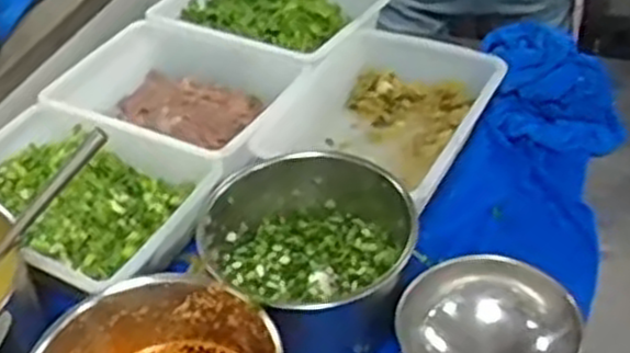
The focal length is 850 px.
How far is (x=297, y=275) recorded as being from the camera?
33.41 inches

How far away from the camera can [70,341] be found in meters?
0.68

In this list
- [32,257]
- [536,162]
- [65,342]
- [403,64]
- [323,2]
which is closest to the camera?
[65,342]

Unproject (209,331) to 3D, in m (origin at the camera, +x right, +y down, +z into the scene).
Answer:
(-0.089, 0.131, 0.711)

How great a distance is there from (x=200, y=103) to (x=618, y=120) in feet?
1.68

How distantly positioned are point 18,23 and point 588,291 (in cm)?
87.0

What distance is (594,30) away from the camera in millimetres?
1859

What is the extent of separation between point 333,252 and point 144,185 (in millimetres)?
228

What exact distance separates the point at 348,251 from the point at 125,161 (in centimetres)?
27.6

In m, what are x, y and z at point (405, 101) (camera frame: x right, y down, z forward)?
(0.111, -0.092, 1.048)

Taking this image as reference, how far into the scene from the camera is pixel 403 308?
72.4cm

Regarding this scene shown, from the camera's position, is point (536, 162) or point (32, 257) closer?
point (32, 257)

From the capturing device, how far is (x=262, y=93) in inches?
41.92

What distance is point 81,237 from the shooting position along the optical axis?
831mm

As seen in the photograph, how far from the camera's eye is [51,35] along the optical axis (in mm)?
1273

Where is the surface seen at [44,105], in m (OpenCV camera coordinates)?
(-0.313, -0.082, 0.986)

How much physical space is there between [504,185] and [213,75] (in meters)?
0.39

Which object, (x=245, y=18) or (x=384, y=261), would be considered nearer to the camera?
(x=384, y=261)

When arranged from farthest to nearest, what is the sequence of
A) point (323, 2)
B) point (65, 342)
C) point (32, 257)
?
point (323, 2), point (32, 257), point (65, 342)

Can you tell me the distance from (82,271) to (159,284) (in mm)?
141

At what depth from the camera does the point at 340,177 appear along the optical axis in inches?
32.89

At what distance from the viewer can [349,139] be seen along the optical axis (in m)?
1.01
